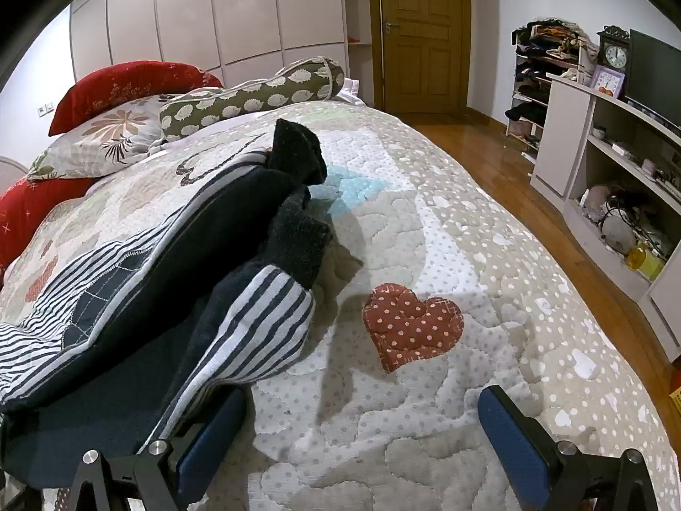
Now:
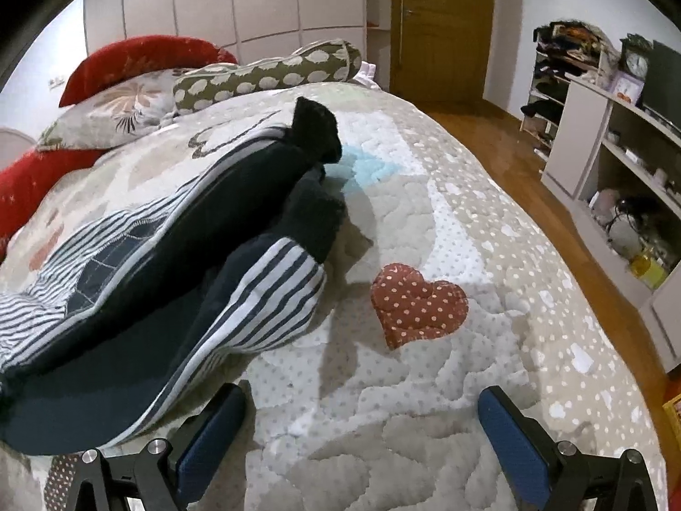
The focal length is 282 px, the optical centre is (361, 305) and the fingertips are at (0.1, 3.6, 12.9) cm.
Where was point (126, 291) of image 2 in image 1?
[118, 325]
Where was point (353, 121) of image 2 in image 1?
[338, 140]
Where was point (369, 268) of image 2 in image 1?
[360, 290]
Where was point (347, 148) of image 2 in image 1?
[332, 168]
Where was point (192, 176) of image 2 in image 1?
[179, 204]
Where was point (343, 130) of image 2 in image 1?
[329, 149]
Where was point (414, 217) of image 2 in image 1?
[403, 235]
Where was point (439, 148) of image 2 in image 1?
[425, 161]
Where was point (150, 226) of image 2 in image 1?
[140, 258]
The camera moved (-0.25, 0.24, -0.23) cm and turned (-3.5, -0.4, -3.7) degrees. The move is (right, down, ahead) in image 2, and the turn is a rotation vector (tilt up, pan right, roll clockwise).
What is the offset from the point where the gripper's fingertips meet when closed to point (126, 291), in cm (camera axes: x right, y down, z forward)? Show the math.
Match in image 1: (118, 325)
Lens distortion: too large to triangulate
Depth by eye ≈ 8.8 cm
Right of the camera ≈ -9.9 cm
Down from the camera ≈ -0.6 cm
Offset = (right, down, depth) − fingertips = (-9.9, -0.6, 8.8) − (0.1, 3.6, 12.9) = (-10.0, -4.2, -4.1) cm
Between the fingers? no
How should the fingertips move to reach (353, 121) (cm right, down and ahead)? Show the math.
Match in image 1: (338, 140)
Lens distortion: too large to triangulate
Depth by eye ≈ 23.8 cm
Right of the camera ≈ -0.8 cm
Down from the camera ≈ -18.4 cm
Offset = (right, down, depth) − fingertips = (-0.8, -18.4, 23.8) − (0.1, 3.6, 12.9) = (-0.9, -22.0, 10.9) cm
Between the fingers? no
